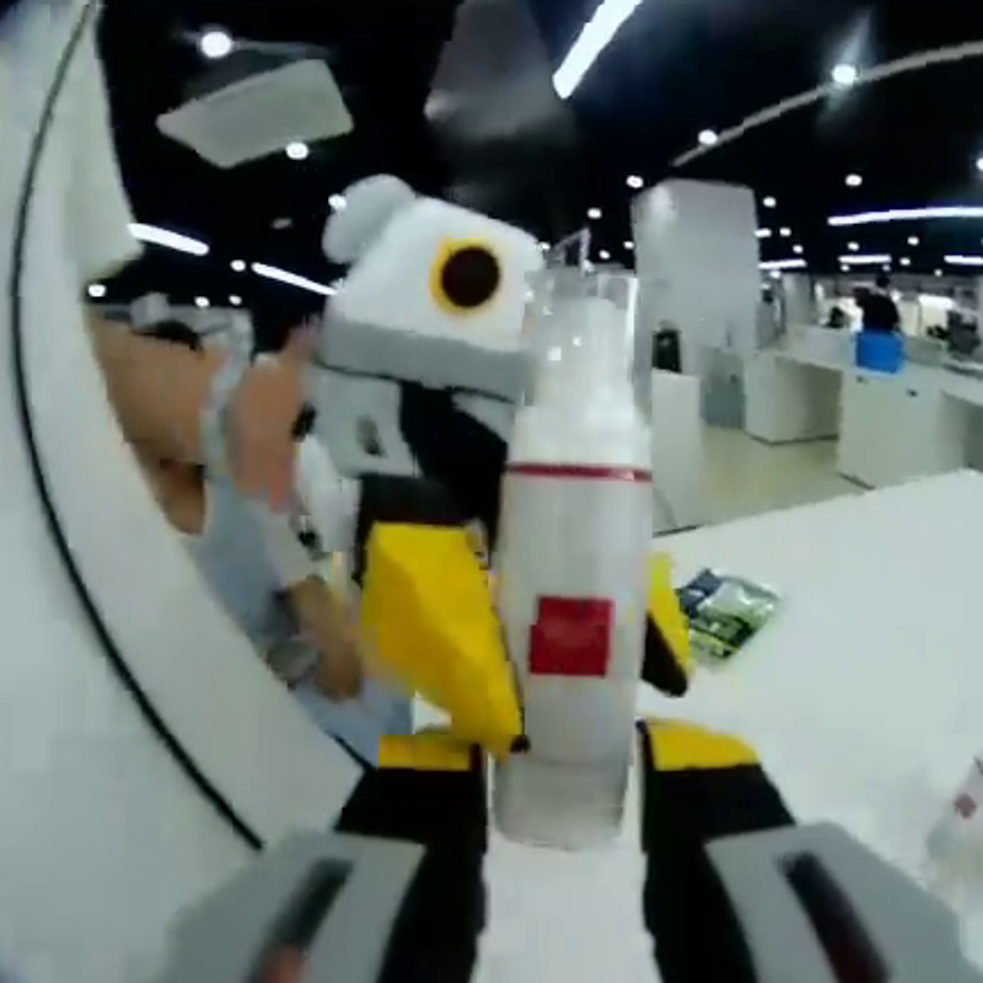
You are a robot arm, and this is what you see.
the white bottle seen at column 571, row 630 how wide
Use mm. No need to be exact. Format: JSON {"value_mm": 28}
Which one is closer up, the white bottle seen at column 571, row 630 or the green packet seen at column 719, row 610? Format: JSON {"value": "white bottle"}
